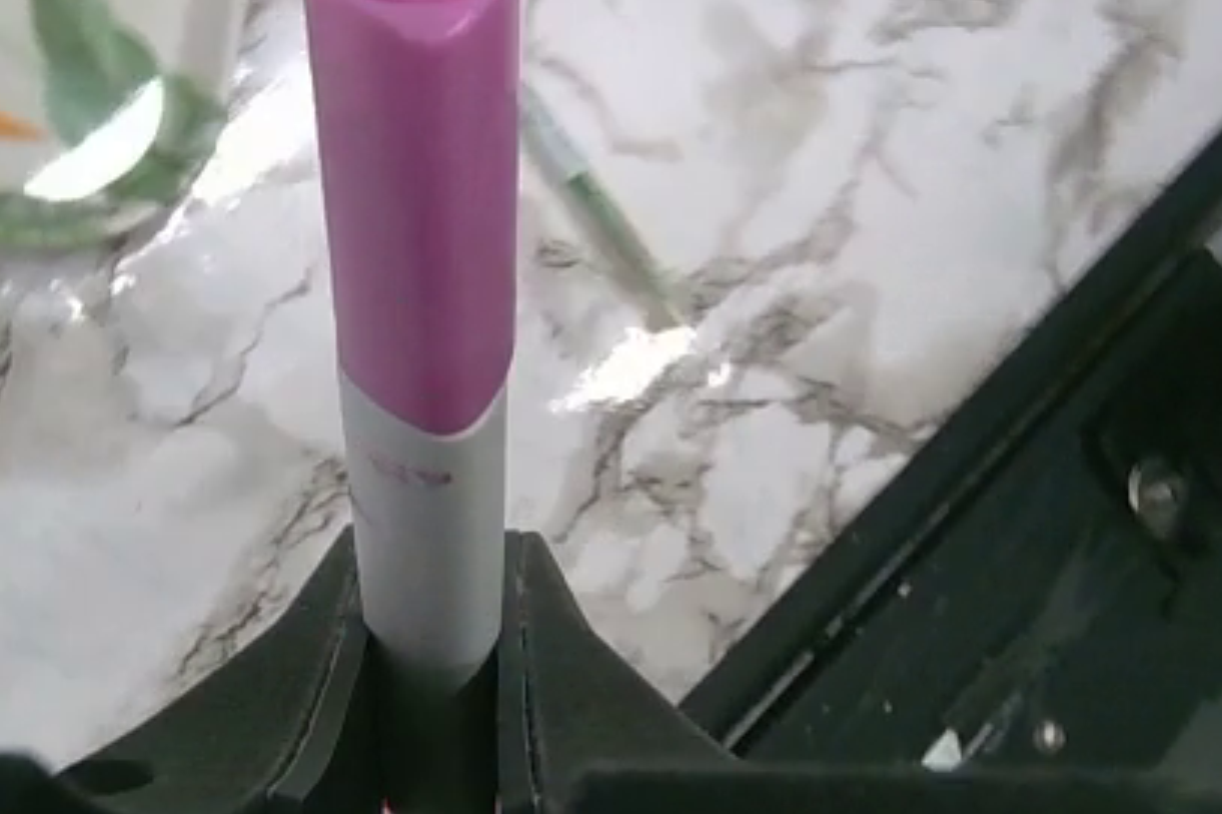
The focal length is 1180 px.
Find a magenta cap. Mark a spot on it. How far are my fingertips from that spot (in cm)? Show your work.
Where the fingertips would meet: pixel (450, 562), depth: about 14.9 cm
Magenta cap: pixel (409, 7), depth: about 6.3 cm
Forward = object depth - fingertip depth = 6.3 - 14.9 = -8.6 cm
Right of the fingertips: about 0.1 cm
Down from the fingertips: about -4.1 cm
Total distance = sqrt(forward^2 + right^2 + down^2) = sqrt((-8.6)^2 + 0.1^2 + (-4.1)^2) = 9.5 cm
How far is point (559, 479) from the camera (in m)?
0.327
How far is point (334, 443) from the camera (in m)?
0.301
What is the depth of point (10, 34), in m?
0.273
